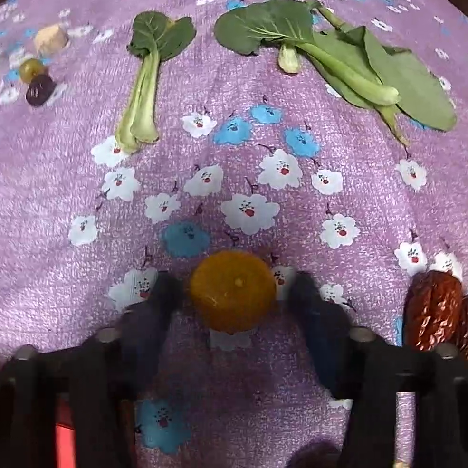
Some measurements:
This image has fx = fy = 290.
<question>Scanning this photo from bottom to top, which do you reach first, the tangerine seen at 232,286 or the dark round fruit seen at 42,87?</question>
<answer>the tangerine</answer>
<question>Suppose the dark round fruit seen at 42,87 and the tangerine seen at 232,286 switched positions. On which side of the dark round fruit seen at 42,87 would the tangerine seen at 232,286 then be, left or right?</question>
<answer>left</answer>
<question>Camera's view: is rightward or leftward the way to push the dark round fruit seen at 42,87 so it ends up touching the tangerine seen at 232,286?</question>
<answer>rightward</answer>
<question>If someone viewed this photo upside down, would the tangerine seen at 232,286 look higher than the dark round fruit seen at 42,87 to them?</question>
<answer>yes</answer>
